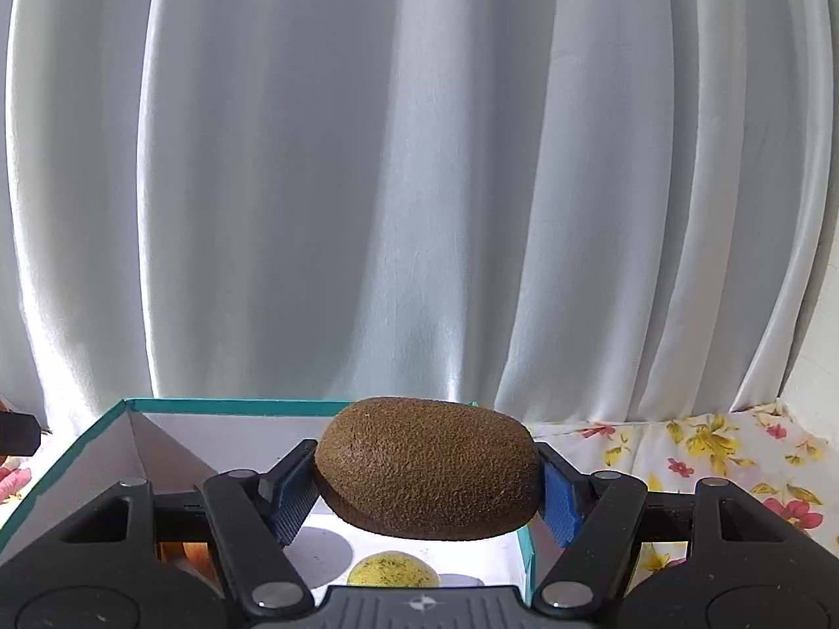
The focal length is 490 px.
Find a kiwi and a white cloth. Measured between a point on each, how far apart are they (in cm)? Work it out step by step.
Kiwi: at (403, 467), depth ≈ 11.2 cm
White cloth: at (509, 151), depth ≈ 39.0 cm
Difference in the image plane ≈ 19.9 cm
Depth difference = 39.0 - 11.2 = 27.8 cm
Total distance = √(difference in the image plane² + depth difference²) = √(19.9² + 27.8²) = 34.2 cm
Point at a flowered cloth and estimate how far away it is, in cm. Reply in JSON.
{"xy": [762, 449], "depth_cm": 43.9}
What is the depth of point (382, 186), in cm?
39.8
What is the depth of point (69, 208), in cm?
35.4
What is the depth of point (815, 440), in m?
0.419
